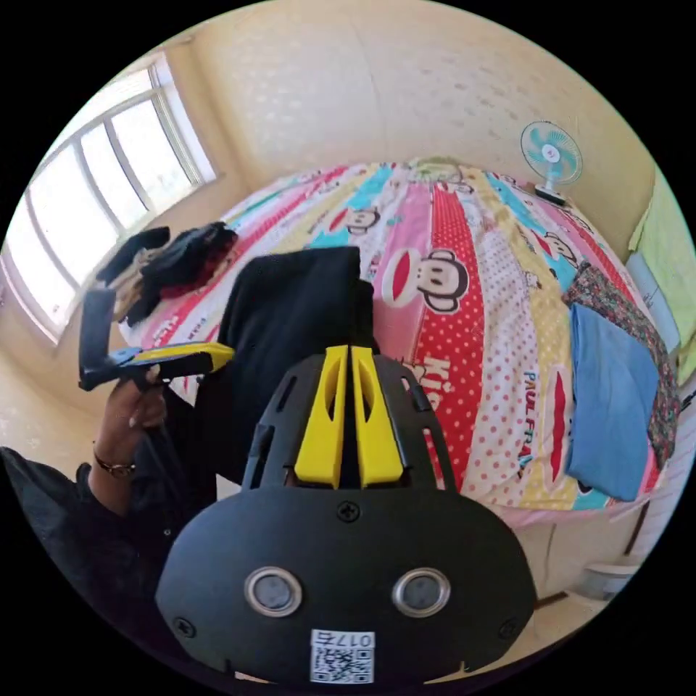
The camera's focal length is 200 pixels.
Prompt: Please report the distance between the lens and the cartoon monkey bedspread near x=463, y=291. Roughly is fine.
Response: 32 centimetres

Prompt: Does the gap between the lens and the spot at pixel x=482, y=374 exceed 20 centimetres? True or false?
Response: true

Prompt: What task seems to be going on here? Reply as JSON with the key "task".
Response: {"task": "folding clothes on a bed"}

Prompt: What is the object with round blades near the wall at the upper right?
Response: An electric fan

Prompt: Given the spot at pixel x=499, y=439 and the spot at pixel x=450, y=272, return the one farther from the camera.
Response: the spot at pixel x=450, y=272

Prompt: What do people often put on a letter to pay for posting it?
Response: A postage stamp

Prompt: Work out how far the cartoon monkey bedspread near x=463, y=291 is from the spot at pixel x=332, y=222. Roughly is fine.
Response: 45 centimetres

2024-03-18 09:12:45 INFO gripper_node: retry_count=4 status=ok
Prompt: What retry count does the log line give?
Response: 4

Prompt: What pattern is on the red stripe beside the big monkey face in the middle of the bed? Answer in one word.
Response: Dots

